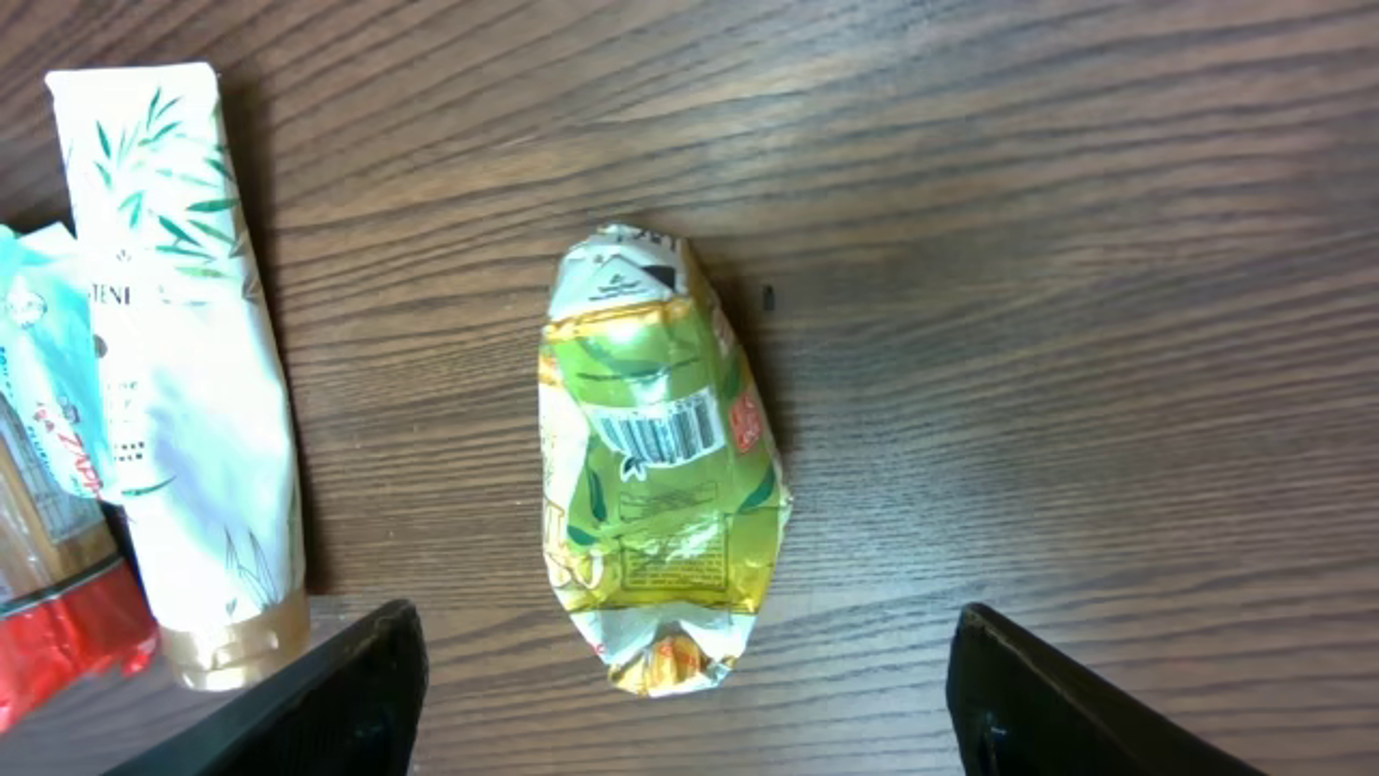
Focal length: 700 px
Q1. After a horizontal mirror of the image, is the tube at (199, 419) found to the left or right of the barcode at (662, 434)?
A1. Right.

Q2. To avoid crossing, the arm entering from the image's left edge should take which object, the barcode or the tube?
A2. The tube.

